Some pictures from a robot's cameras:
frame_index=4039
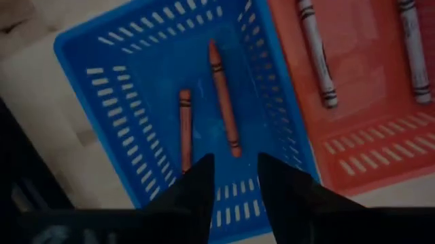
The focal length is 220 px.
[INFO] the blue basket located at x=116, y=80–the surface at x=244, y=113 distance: 10.1 cm
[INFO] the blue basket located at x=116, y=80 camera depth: 15.8 cm
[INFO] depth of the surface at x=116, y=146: 14.2 cm
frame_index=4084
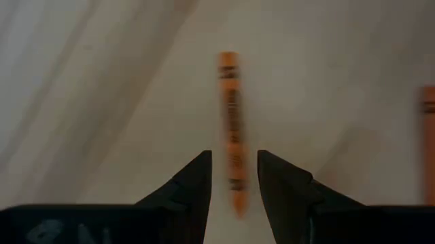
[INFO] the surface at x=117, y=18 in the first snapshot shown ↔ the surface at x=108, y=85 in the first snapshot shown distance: 5.0 cm
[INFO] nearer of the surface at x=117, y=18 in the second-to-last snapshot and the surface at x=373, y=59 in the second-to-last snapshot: the surface at x=117, y=18 in the second-to-last snapshot
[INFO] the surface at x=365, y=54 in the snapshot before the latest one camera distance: 16.7 cm
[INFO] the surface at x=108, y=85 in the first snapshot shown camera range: 15.0 cm
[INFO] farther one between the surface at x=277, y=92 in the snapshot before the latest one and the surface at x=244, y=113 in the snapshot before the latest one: the surface at x=244, y=113 in the snapshot before the latest one
